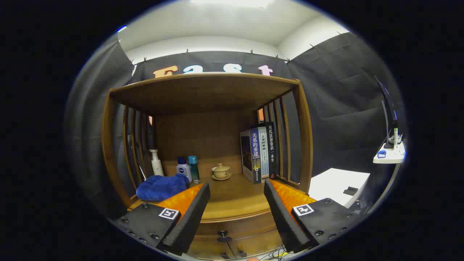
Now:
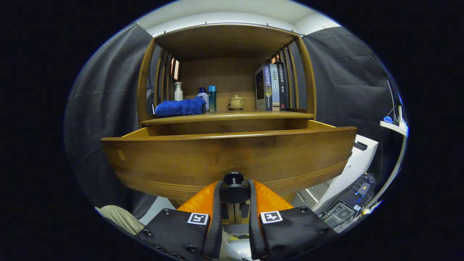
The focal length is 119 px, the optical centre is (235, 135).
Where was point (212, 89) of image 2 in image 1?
[193, 161]
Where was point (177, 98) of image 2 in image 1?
[155, 170]
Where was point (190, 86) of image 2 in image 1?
[167, 150]
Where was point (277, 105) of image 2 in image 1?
[267, 176]
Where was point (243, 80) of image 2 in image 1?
[227, 141]
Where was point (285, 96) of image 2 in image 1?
[275, 164]
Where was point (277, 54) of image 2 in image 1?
[266, 108]
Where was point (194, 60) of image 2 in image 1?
[169, 116]
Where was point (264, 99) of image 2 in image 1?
[252, 172]
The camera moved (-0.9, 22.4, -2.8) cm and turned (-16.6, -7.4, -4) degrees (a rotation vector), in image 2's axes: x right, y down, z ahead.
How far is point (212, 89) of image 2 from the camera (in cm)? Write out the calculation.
In image 1: (193, 161)
Lens distortion: too large to triangulate
Estimated depth ≈ 53.6 cm
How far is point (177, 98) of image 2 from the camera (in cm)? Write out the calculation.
In image 1: (155, 170)
Lens distortion: too large to triangulate
Estimated depth ≈ 51.7 cm
